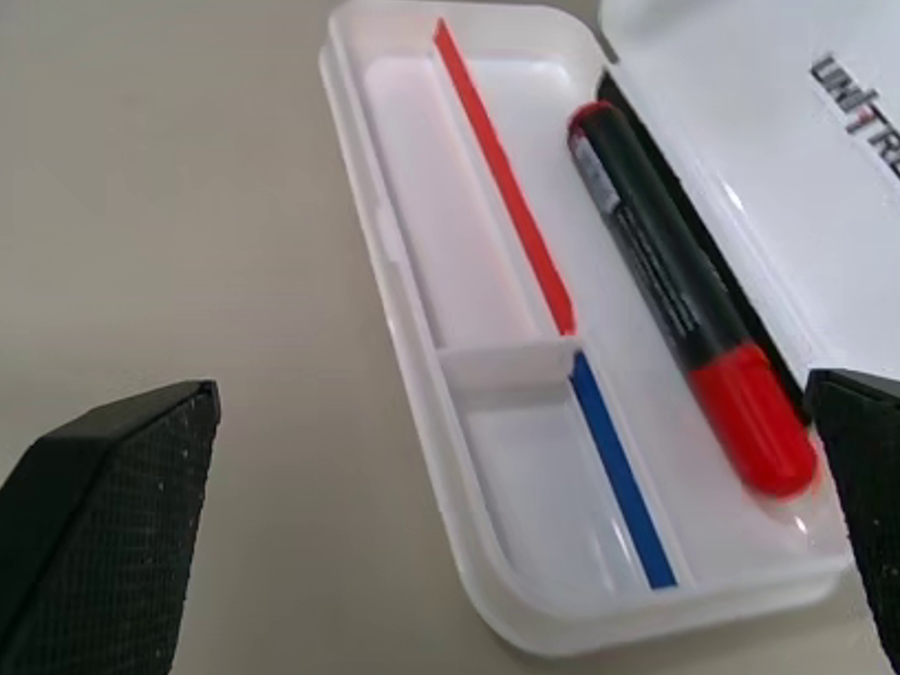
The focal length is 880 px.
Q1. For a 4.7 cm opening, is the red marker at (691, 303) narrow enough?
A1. Yep.

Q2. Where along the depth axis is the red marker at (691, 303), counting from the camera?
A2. 23 cm.

